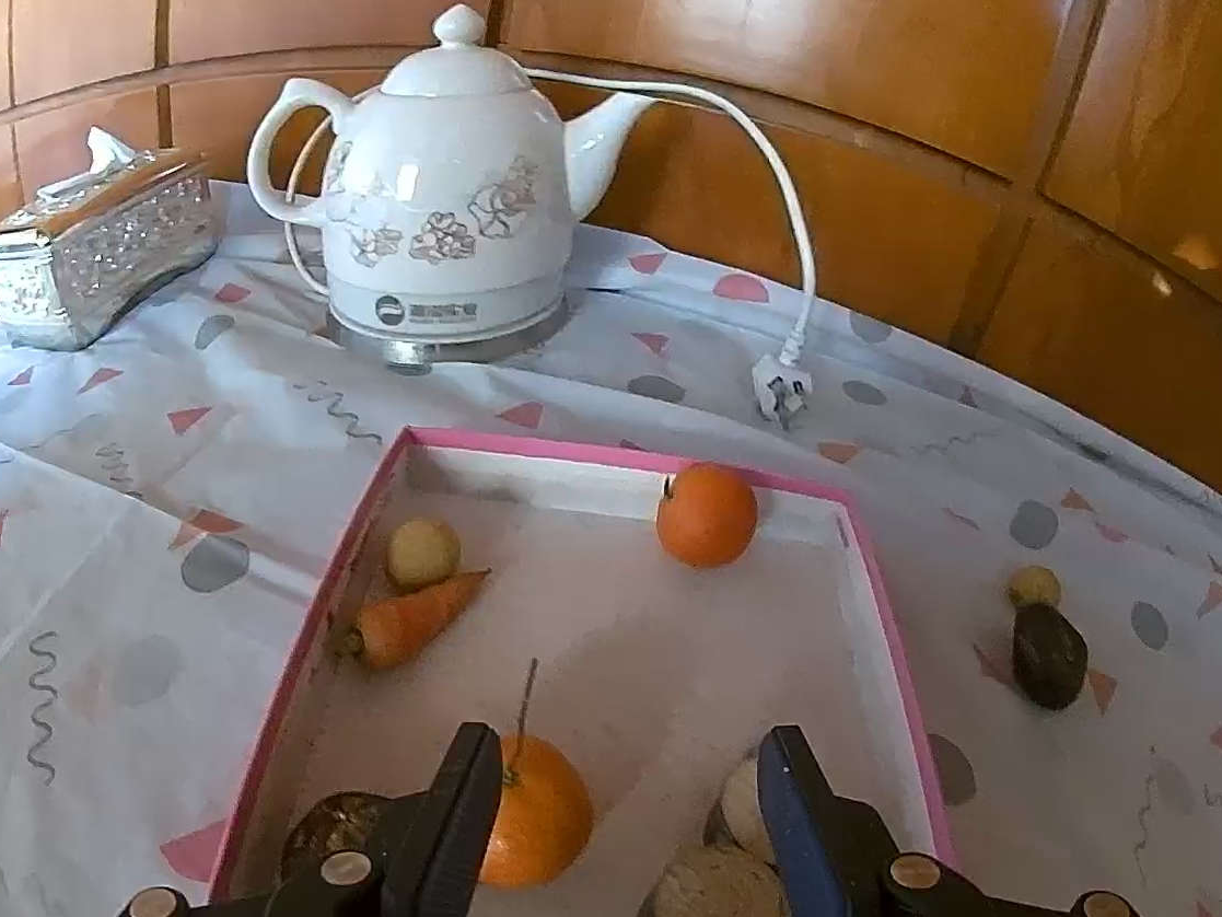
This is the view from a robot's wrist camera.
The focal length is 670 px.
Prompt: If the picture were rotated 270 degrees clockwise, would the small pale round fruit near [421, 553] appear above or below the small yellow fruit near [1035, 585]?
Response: Below.

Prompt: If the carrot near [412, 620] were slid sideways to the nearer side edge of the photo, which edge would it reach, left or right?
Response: Left.

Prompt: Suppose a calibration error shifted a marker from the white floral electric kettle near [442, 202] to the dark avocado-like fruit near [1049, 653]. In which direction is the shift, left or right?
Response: Right.

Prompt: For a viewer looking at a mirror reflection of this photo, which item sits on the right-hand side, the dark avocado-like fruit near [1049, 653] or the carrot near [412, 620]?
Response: The carrot.

